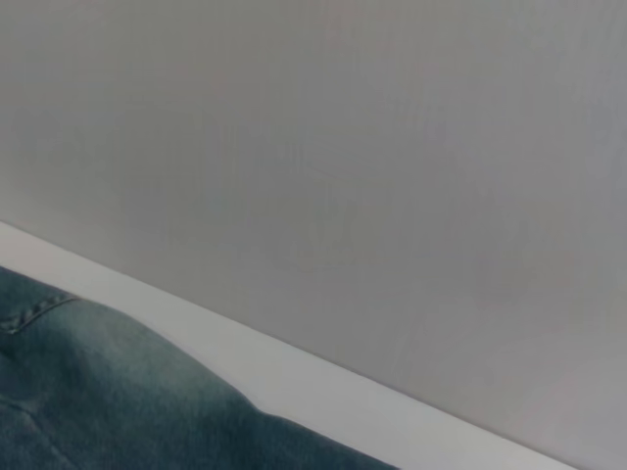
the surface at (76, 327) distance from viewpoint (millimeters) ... 313
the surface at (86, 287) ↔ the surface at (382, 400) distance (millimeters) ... 218
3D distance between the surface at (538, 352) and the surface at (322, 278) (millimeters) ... 126
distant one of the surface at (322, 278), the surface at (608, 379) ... surface at (322, 278)
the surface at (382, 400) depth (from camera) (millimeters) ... 357
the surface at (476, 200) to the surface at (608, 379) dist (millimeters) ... 114
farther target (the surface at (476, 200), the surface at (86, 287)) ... surface at (86, 287)
